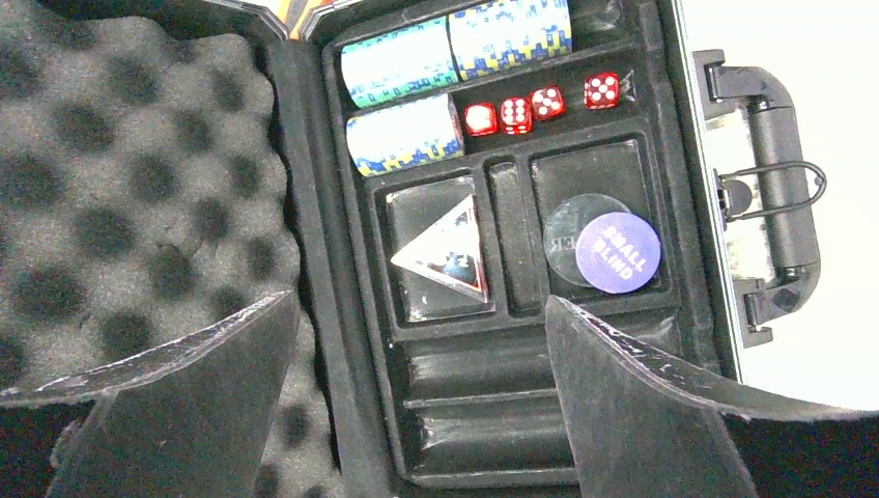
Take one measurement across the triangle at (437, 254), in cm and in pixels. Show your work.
Actual size: about 6.2 cm
Endpoints: (391, 261), (480, 248)
Apparent size = sqrt((480 - 391)^2 + (261 - 248)^2) = 90 px
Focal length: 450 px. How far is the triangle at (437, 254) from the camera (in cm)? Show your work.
Depth = focal length * actual size / apparent size = 450 * 6.2 / 90 = 31.0 cm
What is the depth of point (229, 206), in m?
0.257
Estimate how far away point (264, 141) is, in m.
0.273
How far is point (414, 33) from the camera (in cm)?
26.6
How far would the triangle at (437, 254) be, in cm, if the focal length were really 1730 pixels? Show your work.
Depth = focal length * actual size / apparent size = 1730 * 6.2 / 90 = 119.2 cm
